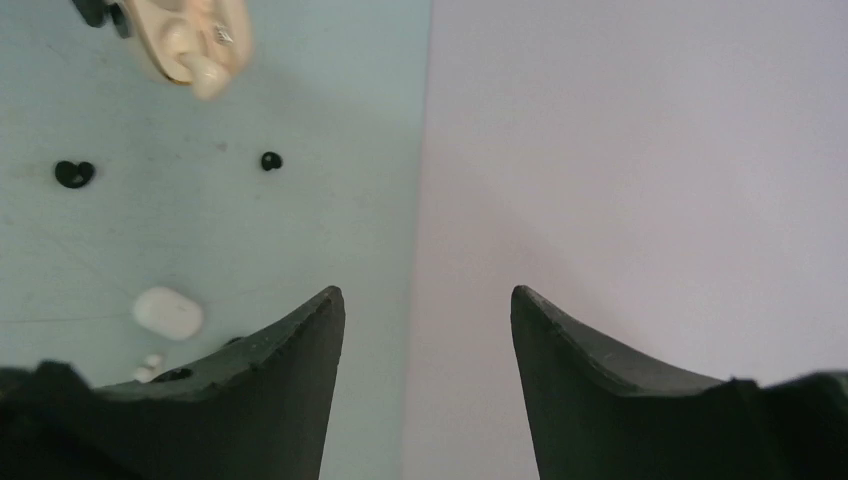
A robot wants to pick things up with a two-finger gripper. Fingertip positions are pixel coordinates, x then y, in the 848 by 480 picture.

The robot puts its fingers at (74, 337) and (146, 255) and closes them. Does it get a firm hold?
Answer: No

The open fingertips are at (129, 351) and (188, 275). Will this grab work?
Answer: Yes

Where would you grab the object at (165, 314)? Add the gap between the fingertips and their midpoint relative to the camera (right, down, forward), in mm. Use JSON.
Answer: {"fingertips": [[143, 342], [183, 285]], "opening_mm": 62, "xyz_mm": [-252, 70, 410]}

